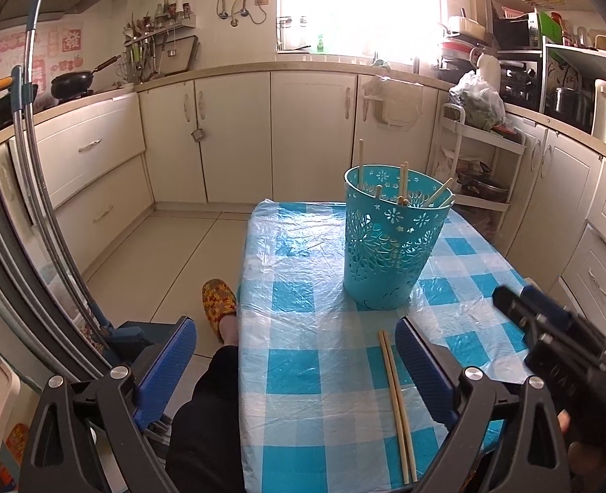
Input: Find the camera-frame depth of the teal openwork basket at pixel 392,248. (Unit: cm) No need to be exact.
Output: 26 cm
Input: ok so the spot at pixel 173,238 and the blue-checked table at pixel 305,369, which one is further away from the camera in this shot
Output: The spot at pixel 173,238
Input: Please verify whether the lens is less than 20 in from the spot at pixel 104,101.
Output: Nope
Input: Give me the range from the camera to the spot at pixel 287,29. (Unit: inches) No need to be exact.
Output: 47 in
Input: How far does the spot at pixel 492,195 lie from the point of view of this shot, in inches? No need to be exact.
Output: 33 in
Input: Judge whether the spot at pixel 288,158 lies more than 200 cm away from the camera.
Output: Nope
